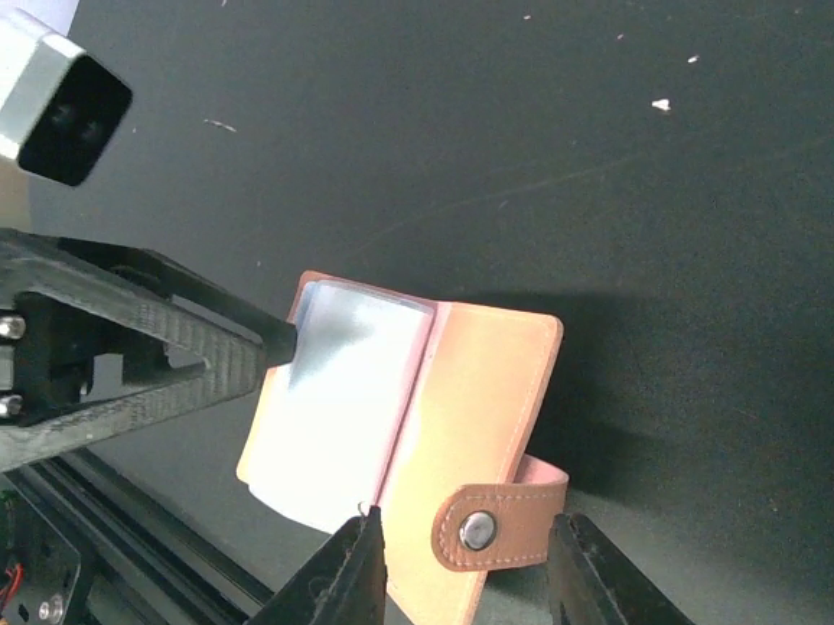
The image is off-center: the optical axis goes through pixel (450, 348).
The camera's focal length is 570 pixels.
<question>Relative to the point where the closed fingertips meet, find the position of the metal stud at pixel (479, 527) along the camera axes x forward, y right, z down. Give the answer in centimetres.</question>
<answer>(3.9, 0.4, 0.9)</answer>
